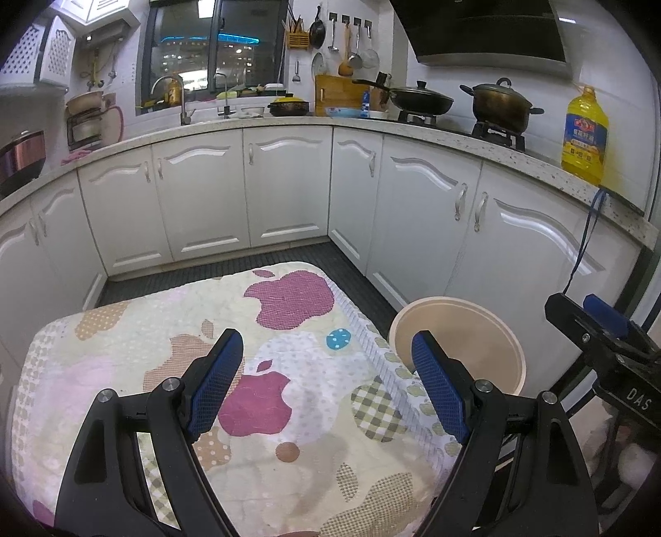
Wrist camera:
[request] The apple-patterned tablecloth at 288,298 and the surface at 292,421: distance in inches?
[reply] 7.4 inches.
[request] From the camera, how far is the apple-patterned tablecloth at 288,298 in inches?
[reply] 14.4 inches.
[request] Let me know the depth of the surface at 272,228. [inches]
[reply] 54.8 inches.
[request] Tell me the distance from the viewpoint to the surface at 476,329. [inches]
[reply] 18.2 inches.
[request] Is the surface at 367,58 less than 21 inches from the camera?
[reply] No.
